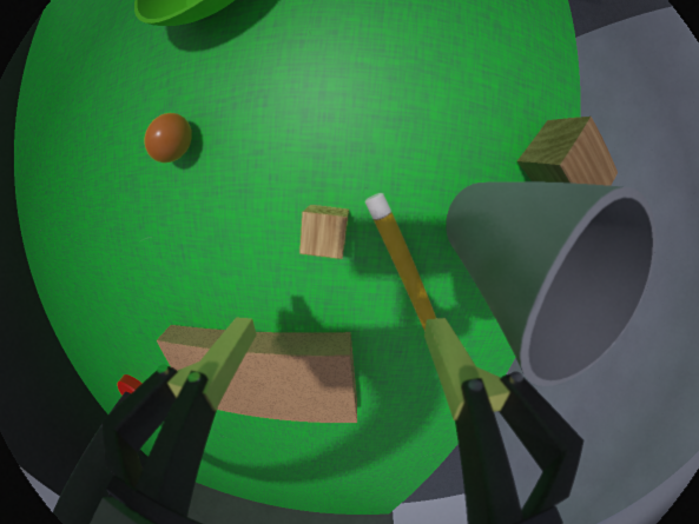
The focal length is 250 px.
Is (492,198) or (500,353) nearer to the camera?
(492,198)

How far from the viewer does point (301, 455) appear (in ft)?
0.905

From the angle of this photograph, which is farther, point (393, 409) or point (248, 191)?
point (393, 409)

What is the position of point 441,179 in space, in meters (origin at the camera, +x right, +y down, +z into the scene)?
(0.055, -0.049, 0.137)

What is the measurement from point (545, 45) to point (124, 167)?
0.340 meters

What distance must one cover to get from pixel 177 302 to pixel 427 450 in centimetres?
35.1

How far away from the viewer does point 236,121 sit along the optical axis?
126 mm

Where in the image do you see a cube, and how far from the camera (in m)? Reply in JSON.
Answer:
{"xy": [568, 153], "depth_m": 0.085}

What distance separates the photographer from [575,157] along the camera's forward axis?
0.084 meters

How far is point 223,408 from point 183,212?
0.605 feet

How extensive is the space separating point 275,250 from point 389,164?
90 mm

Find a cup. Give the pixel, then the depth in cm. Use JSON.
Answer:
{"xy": [531, 253], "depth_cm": 5.5}

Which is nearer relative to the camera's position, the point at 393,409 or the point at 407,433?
the point at 393,409

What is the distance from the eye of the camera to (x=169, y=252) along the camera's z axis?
0.530ft

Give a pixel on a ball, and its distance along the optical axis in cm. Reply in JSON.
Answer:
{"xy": [167, 138], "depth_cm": 10.4}

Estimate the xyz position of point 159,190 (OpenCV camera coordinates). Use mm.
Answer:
(-142, -52, 143)

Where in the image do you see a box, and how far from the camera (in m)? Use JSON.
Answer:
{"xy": [278, 373], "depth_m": 0.167}

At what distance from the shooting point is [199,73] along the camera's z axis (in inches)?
4.38

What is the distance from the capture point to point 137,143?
0.419ft

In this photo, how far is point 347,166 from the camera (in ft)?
0.448

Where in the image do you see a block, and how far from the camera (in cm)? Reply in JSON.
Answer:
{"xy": [323, 231], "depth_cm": 12.8}

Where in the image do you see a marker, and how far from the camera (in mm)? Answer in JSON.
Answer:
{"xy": [400, 256], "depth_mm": 144}

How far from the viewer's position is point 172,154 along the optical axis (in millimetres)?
113
